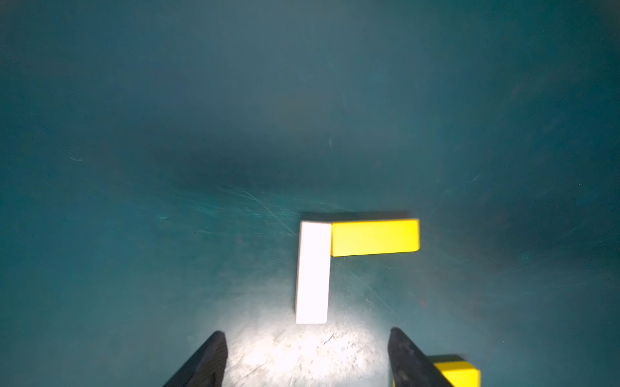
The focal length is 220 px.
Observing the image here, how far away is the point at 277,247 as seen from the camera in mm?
209

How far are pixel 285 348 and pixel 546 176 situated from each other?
351mm

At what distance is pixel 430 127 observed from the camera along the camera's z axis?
0.235 metres

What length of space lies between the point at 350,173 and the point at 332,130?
0.147 feet

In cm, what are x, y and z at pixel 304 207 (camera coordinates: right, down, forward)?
(-0.3, 0.7, 21.3)

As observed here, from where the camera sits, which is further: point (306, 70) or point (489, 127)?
point (489, 127)

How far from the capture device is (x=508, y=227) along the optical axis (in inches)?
9.81

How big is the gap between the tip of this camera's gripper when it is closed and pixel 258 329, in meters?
0.136

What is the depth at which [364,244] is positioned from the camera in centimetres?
20.8

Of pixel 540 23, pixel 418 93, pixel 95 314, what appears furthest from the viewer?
pixel 540 23

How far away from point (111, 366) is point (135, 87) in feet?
0.753

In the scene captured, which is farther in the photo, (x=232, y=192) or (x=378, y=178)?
(x=378, y=178)

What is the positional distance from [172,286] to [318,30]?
268 mm

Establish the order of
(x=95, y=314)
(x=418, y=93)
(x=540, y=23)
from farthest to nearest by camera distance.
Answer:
(x=540, y=23) > (x=418, y=93) > (x=95, y=314)

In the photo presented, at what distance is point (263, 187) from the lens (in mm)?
207

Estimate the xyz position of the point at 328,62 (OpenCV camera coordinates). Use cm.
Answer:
(2.1, -13.1, 21.8)

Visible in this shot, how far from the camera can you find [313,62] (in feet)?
0.709

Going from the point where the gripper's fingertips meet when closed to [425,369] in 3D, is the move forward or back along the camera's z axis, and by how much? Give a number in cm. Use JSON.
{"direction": "back", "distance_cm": 2.8}

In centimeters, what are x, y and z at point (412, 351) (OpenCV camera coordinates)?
(3.7, 4.9, 7.5)

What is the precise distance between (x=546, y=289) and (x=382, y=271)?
21.1 cm

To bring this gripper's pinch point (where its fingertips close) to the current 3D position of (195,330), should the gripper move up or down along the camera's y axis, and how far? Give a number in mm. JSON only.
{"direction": "down", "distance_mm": 61}

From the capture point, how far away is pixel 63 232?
183 mm

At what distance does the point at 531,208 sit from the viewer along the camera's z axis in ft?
0.835

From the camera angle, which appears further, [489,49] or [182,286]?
[489,49]

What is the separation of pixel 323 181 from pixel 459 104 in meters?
0.175

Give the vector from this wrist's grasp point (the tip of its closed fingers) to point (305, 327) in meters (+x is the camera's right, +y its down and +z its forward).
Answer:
(-0.002, 0.066, 0.117)

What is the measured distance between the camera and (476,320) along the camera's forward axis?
0.242m
